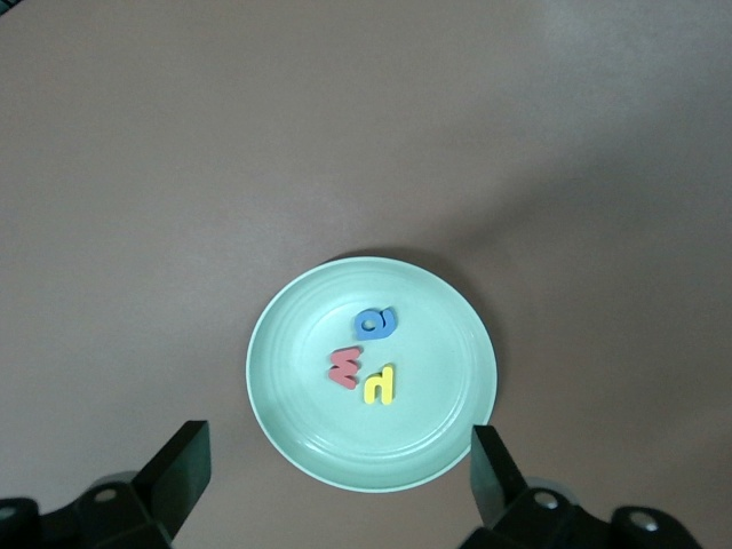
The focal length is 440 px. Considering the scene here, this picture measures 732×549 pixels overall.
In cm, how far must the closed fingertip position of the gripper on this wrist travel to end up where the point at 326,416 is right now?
22.7

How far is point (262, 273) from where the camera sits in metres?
0.37

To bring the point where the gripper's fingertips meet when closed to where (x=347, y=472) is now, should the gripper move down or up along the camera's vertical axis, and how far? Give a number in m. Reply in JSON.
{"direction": "down", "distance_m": 0.103}

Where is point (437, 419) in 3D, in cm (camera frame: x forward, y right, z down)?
(37.2, 5.7, 11.7)

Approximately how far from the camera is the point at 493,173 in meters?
0.34

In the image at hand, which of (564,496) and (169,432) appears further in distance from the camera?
(169,432)

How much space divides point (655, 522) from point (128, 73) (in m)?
0.42

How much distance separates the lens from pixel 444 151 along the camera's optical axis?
0.34 metres

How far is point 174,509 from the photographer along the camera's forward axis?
0.401 feet

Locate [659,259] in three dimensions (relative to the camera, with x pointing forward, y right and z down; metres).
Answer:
(0.343, 0.226, -0.016)

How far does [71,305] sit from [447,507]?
380 millimetres

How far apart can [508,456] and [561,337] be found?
0.26m

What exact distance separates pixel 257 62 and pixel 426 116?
136 millimetres

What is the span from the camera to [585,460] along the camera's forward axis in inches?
14.87

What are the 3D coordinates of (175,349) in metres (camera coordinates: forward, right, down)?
(0.388, -0.170, 0.061)

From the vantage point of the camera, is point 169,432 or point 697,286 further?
point 169,432

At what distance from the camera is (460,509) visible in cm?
39.6

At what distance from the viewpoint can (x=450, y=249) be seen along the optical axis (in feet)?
1.16

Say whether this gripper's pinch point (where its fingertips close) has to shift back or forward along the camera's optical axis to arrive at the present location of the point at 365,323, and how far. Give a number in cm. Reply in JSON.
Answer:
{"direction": "forward", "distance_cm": 19.9}

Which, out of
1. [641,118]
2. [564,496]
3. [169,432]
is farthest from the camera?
[169,432]

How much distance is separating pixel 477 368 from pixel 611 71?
9.58 inches

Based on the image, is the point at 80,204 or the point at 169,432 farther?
the point at 169,432

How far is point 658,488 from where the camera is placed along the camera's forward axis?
377mm

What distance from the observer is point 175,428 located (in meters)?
0.40

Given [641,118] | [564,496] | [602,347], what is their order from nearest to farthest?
[564,496]
[641,118]
[602,347]

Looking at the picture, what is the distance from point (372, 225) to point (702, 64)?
265 millimetres

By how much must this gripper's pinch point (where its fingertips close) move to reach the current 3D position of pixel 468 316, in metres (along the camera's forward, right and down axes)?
(0.176, 0.086, -0.034)
